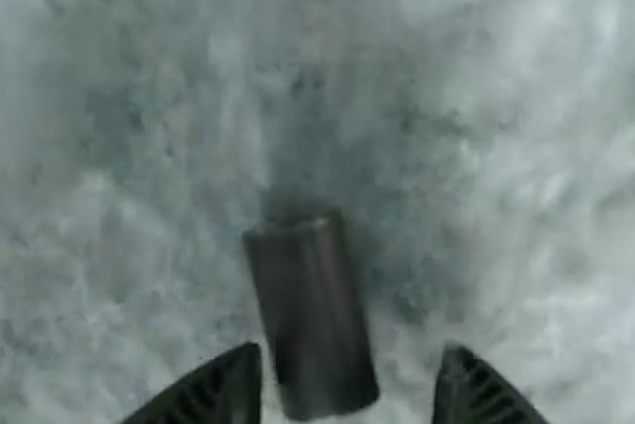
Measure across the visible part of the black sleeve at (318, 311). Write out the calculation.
Actual size ≈ 1.9 cm
Edge pixels: (264, 325), (363, 301)
Size in the image = √((363 − 264)² + (325 − 301)²) = 102 px
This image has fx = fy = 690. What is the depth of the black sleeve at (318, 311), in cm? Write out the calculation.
Depth = focal length × actual size / size in the image = 690 × 1.9 / 102 = 12.9 cm
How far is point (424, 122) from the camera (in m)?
0.14
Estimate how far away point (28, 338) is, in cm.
13.2
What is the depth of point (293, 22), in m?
0.13
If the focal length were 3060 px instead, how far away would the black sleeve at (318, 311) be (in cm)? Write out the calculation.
Depth = focal length × actual size / size in the image = 3060 × 1.9 / 102 = 57.0 cm
